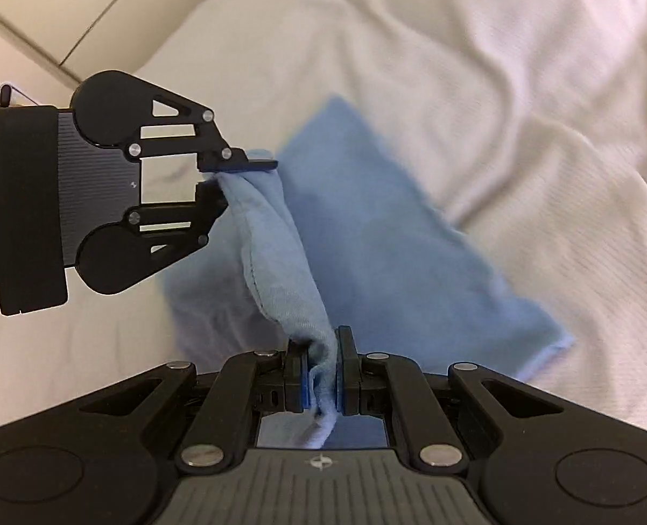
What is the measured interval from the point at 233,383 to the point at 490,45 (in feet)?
1.03

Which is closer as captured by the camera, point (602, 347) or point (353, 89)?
point (602, 347)

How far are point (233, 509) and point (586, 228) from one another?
20.7 centimetres

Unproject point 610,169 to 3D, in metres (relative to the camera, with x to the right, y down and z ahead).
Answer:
(0.158, -0.050, 0.178)

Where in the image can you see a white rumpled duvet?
(514, 43)

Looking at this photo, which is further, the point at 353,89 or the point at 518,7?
the point at 353,89

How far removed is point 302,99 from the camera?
38.0 cm

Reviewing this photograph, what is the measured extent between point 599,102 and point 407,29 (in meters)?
0.20

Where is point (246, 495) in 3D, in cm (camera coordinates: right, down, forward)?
(-1.1, 3.3, 5.0)

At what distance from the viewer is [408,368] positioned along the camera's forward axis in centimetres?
9.6

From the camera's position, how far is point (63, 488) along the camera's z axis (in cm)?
4.5

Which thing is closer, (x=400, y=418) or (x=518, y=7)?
(x=400, y=418)

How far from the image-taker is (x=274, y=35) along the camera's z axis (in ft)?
1.53

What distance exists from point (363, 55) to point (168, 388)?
0.36 metres

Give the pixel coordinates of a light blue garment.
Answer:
(380, 232)

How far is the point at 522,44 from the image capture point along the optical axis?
25.5 cm

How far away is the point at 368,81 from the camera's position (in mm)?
335

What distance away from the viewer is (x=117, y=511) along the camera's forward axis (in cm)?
4.3

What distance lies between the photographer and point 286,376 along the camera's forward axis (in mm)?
99
